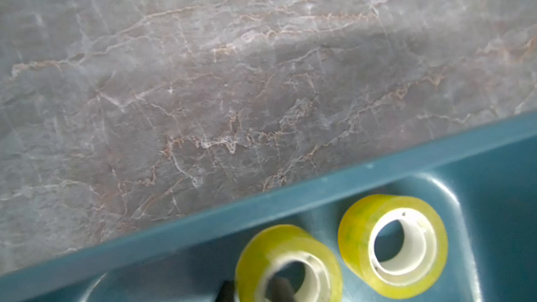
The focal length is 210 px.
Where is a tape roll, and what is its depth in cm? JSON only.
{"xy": [401, 276], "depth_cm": 10.5}
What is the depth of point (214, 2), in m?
0.11
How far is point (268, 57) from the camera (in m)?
0.12
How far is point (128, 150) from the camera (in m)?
0.11
